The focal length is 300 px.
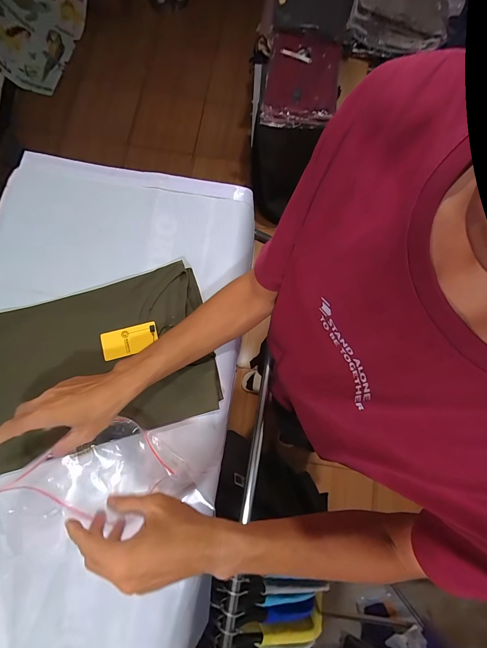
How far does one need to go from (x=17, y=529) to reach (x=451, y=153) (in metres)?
0.608

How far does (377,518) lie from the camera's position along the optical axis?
0.377 m

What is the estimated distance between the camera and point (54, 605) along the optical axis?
1.356ft

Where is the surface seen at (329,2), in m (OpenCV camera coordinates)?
(0.319, -1.193, 1.100)

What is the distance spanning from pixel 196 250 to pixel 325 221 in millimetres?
305

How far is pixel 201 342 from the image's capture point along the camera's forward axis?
422 millimetres

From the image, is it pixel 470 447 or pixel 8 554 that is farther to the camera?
pixel 8 554

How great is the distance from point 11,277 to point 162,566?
19.37 inches

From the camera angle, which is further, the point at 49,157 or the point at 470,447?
the point at 49,157

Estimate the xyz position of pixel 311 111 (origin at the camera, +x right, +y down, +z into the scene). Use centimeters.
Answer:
(25.8, -81.5, 113.5)

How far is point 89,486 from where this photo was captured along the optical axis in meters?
0.442

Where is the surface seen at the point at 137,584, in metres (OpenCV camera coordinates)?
(-0.103, 0.253, 0.287)

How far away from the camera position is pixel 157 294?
503 mm

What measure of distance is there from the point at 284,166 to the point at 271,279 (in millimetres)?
1181

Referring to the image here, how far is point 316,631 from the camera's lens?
0.650m

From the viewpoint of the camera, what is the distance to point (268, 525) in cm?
33.7

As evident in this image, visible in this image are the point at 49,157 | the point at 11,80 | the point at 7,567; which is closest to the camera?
the point at 7,567

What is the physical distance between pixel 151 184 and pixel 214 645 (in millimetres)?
863

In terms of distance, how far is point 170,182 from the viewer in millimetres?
534

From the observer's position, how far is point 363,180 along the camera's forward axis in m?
0.227

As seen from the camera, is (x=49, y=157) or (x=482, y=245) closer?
(x=482, y=245)

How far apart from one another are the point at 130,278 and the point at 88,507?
0.356 meters

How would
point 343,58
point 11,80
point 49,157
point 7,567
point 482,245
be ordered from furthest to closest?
point 11,80
point 343,58
point 49,157
point 7,567
point 482,245
